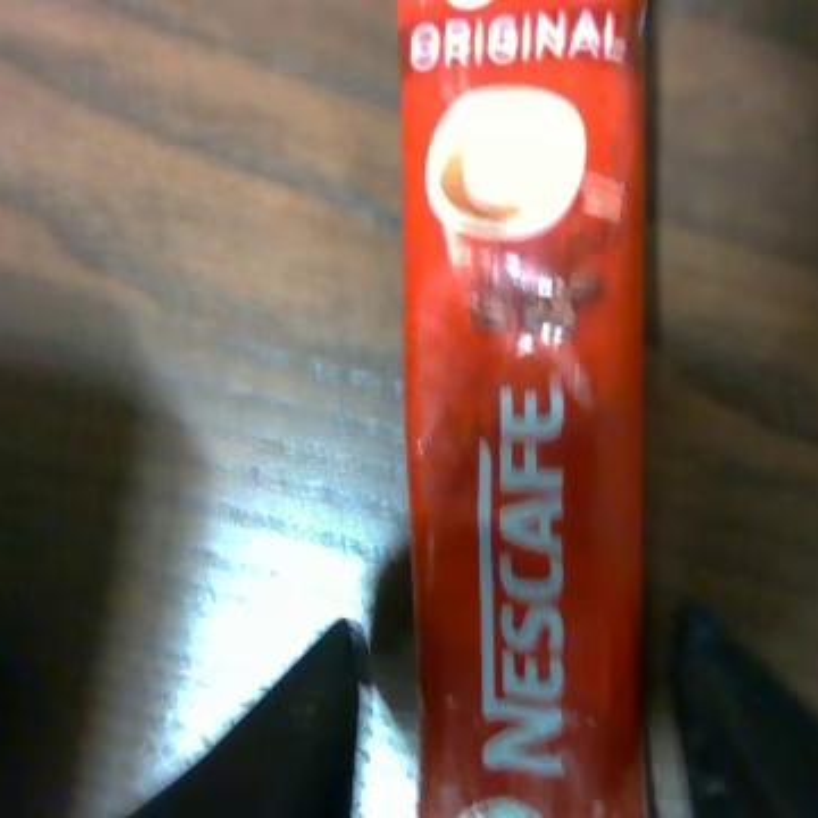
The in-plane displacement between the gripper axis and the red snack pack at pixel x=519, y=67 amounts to 2 millimeters right and 71 millimeters up.
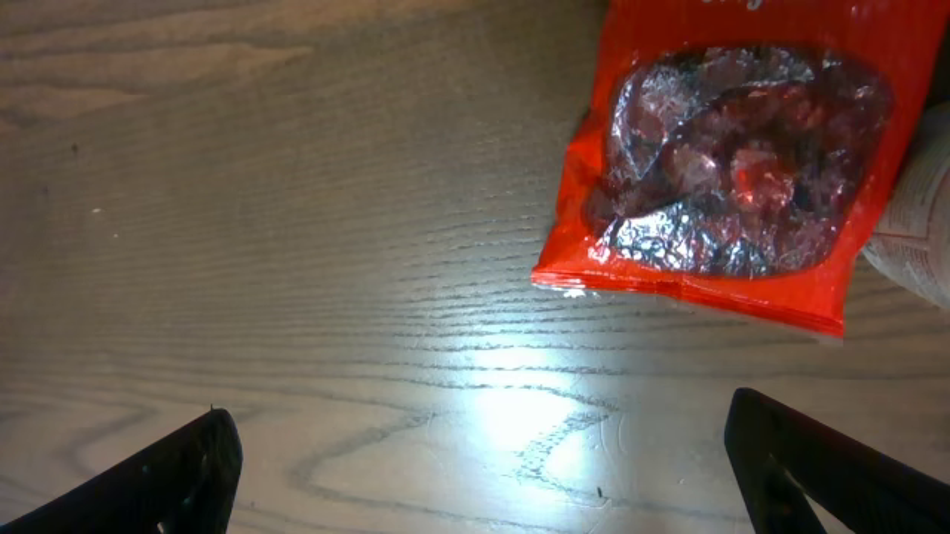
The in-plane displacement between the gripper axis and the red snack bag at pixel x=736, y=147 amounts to 83 millimeters right and 43 millimeters up.
